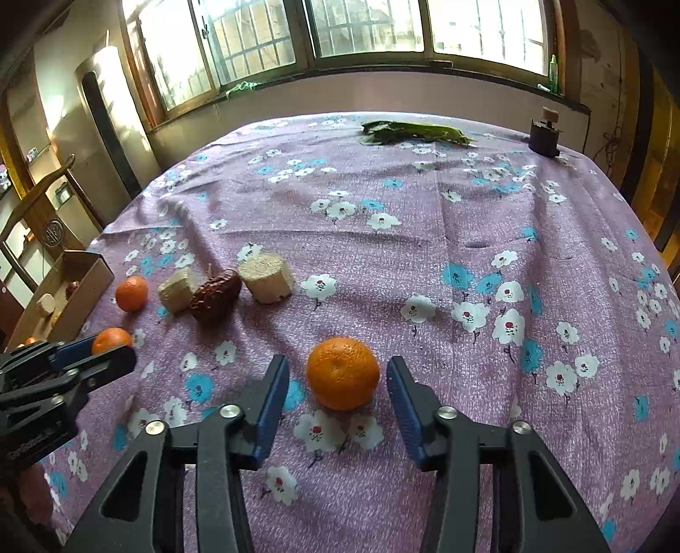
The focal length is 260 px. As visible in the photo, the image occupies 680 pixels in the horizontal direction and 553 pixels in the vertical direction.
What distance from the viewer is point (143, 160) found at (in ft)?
4.334

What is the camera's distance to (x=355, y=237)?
210 millimetres

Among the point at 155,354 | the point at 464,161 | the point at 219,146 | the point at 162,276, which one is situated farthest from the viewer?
the point at 219,146

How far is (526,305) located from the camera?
12.9 centimetres

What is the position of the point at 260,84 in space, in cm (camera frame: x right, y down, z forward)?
(-39.8, -109.9, 100.2)

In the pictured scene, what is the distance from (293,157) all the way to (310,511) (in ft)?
1.378

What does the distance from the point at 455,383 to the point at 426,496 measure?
0.196ft

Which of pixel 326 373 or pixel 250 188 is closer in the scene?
pixel 326 373

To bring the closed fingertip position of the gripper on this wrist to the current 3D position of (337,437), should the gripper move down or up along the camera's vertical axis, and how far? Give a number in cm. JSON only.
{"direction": "down", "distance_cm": 3.6}

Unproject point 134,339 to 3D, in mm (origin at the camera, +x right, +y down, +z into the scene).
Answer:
(-179, 40, 178)

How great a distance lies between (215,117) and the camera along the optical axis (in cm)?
121.6

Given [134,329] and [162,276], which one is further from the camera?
[162,276]

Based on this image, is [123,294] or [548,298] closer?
[548,298]

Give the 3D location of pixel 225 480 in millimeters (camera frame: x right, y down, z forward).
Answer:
(-27, 46, 48)

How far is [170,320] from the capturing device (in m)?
0.187

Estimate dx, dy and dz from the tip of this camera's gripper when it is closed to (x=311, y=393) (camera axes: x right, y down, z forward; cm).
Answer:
(-1.4, 1.8, 0.7)

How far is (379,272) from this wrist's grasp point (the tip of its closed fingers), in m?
0.079

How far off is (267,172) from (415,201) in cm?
21.9

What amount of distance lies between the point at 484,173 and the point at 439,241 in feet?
0.543

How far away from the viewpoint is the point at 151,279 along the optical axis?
9.05 inches

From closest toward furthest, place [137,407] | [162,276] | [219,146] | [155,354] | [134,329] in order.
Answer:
1. [137,407]
2. [155,354]
3. [134,329]
4. [162,276]
5. [219,146]

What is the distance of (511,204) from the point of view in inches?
8.29

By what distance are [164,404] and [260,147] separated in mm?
457

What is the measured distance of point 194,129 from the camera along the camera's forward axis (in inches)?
51.58

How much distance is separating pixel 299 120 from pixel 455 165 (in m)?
0.435

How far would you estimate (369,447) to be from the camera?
113 mm

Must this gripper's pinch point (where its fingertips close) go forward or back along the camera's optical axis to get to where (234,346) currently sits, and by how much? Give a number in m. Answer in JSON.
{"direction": "forward", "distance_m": 0.029}
